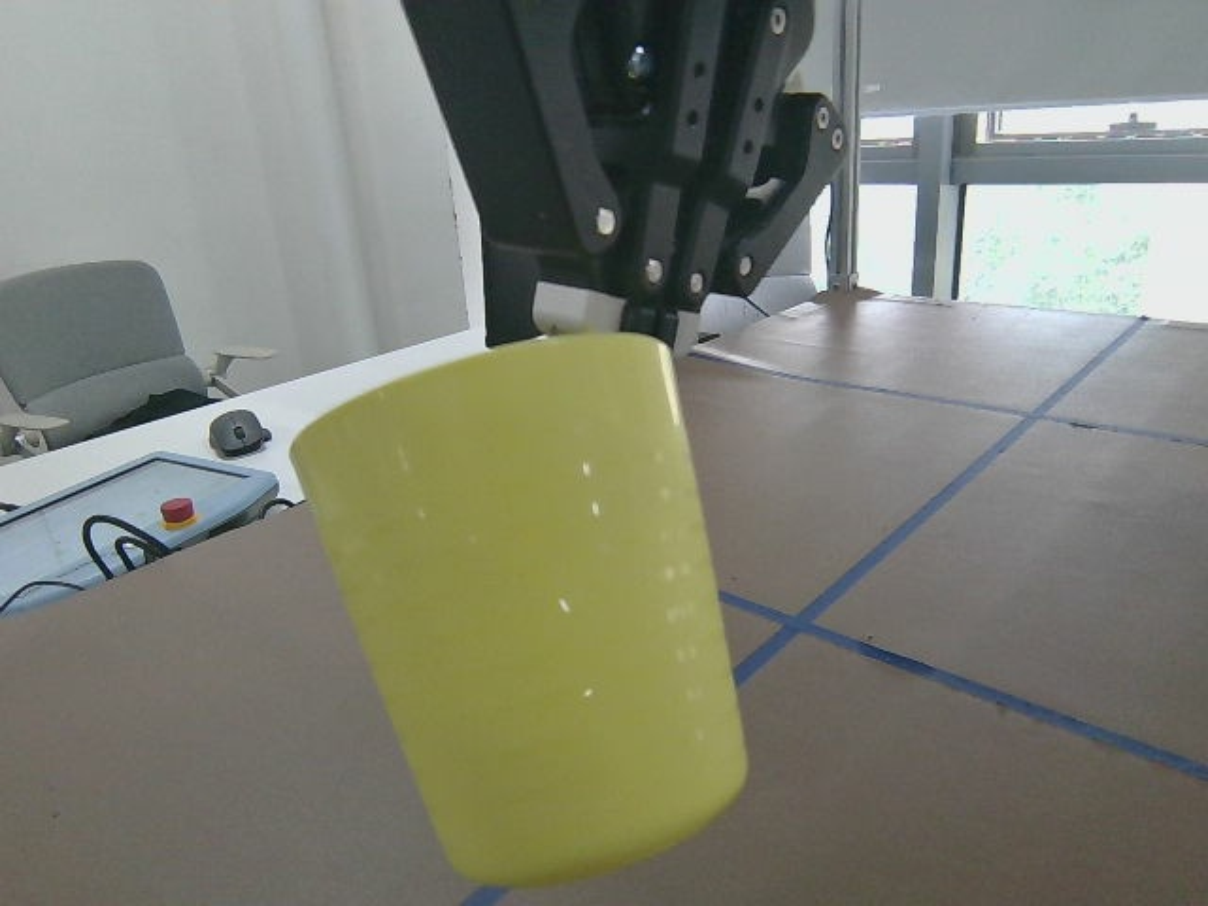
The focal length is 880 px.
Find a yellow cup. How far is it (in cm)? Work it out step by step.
Pixel: (504, 501)
Opposite edges: (465, 362), (632, 861)
Span in the image = sqrt((632 - 465)**2 + (861 - 362)**2) = 526 px
Real span ~ 8.9 cm
Distance from the camera = focal length * real span / span in the image = 880 * 8.9 / 526 = 14.9 cm
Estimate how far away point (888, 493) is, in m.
0.64
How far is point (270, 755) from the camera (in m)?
0.42
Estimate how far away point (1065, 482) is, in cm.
63.8
